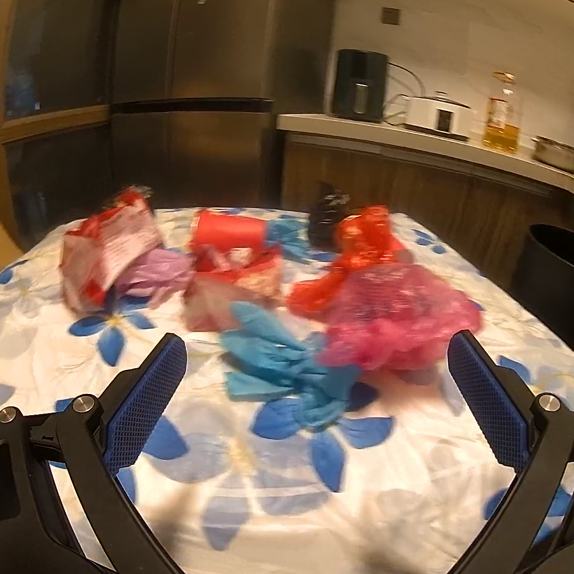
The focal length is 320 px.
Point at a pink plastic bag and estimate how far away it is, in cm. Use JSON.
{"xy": [395, 315], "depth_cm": 23.1}
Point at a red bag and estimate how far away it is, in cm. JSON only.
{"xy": [109, 240], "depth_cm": 26.2}
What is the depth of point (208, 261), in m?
0.265
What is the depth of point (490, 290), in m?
0.419
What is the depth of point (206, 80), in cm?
86.3
